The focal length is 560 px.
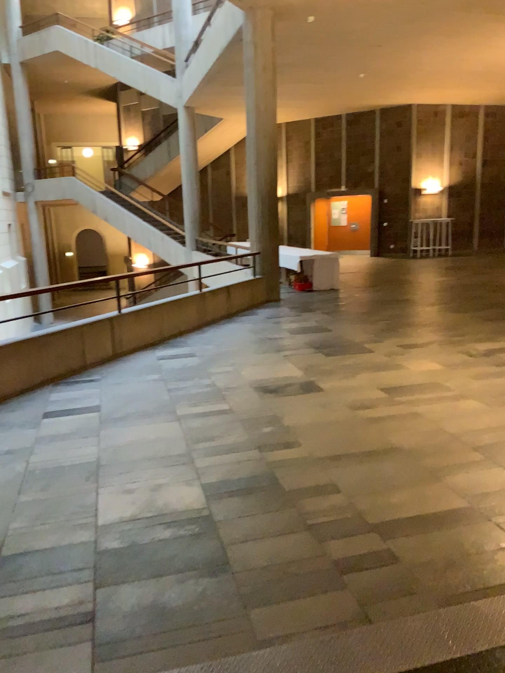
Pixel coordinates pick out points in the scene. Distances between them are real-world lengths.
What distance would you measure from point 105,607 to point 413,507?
162 centimetres

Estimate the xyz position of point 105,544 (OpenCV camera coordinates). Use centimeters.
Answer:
(-72, 105, 273)

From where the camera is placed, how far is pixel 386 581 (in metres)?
2.41

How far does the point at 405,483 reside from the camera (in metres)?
3.23

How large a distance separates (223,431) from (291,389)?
1.06 m

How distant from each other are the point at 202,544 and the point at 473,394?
291cm

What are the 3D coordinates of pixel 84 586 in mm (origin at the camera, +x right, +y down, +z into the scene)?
(-727, 1119, 2430)

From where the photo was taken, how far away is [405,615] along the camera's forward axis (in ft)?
7.19

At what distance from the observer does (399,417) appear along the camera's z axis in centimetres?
423

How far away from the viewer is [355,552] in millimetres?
2615

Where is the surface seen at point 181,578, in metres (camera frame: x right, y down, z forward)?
(-0.31, 1.10, 2.47)

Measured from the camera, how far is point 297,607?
2.27 m

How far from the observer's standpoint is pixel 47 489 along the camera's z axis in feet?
10.8

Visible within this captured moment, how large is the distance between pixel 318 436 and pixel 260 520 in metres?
1.14

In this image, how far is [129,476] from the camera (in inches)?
135

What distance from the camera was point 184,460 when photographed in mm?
3641

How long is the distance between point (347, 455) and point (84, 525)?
167 centimetres
